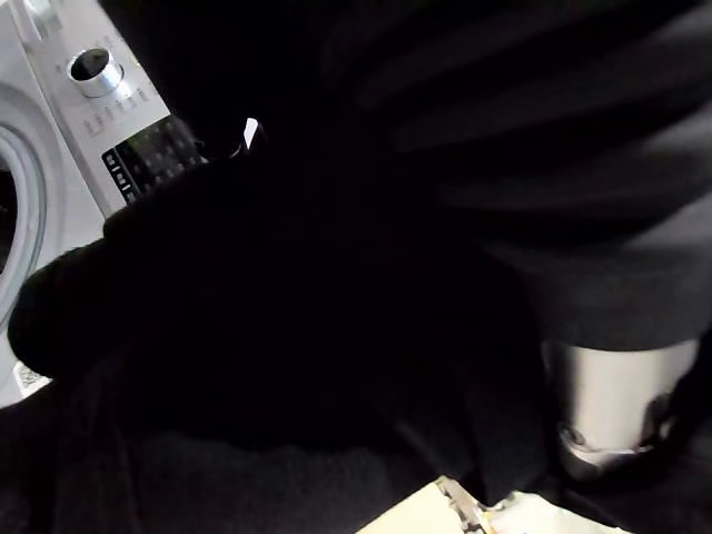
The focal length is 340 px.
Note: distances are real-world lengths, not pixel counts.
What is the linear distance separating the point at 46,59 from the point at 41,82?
0.029 m

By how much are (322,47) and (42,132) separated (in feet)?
1.349

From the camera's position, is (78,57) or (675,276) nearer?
(675,276)

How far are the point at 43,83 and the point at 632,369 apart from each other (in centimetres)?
51.2

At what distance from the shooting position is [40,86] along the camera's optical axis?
1.095ft

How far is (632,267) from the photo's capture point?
6.2cm

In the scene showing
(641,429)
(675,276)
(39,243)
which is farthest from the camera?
(39,243)

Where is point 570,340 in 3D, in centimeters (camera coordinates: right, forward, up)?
(5.0, 8.1, -1.5)

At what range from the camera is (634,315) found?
71 mm

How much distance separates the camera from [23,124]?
1.085 ft

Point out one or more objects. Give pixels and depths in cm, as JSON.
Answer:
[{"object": "silver knob", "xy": [96, 69], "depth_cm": 31.6}]

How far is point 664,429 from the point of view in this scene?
4.16 inches

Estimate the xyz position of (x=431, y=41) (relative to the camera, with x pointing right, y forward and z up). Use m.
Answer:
(0.011, 0.057, 0.040)

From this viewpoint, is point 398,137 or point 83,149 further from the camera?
point 83,149

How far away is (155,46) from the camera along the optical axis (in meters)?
0.137

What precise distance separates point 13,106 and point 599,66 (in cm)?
51.5

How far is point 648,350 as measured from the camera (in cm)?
7.9

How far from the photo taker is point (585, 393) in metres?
0.095
